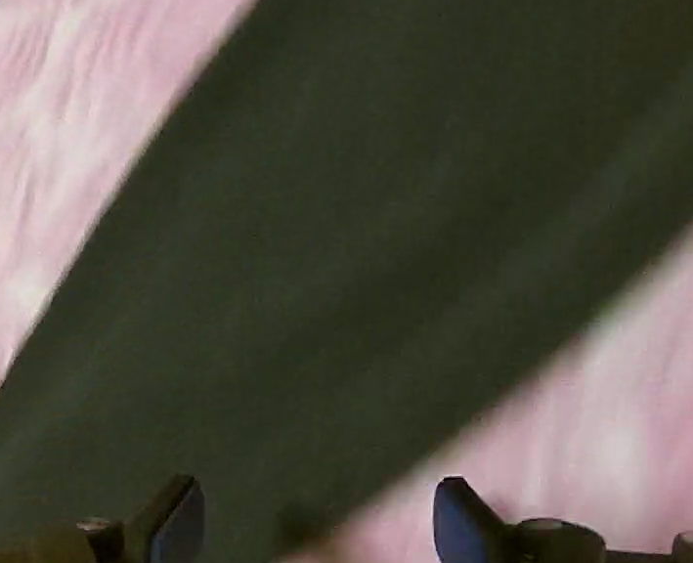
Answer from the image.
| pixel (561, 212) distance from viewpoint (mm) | 208 |
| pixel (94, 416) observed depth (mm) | 277 |
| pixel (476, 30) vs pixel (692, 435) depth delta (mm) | 54 |
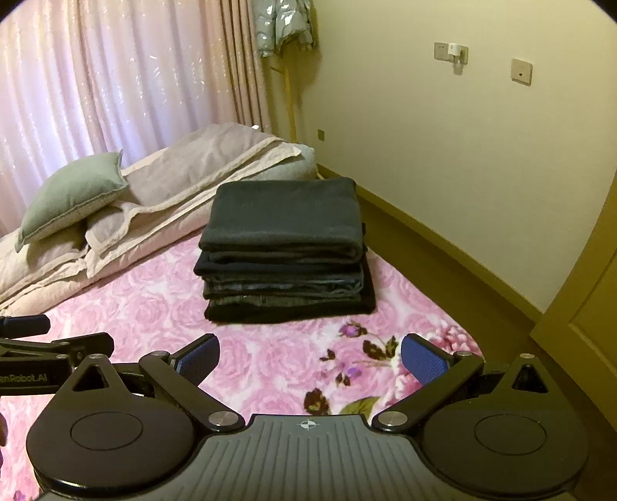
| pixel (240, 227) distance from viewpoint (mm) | 537 |
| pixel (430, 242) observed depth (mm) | 1664 |
